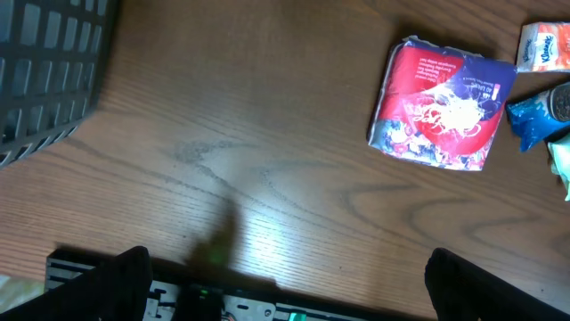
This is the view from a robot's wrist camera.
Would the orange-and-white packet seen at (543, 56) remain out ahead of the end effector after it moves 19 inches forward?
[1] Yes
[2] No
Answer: 2
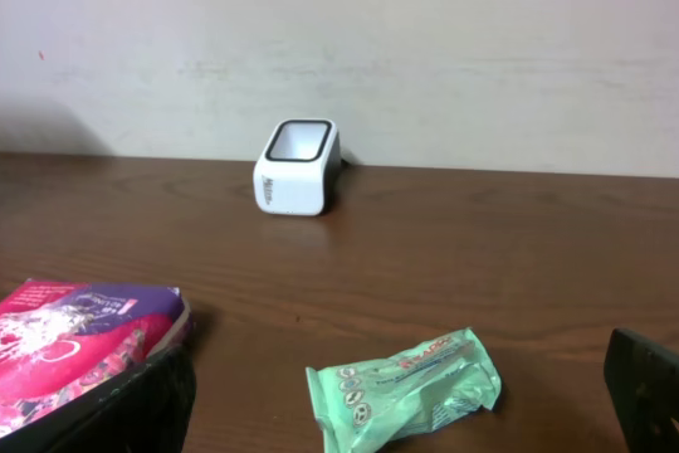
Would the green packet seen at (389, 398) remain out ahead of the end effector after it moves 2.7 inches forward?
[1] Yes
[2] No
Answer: 1
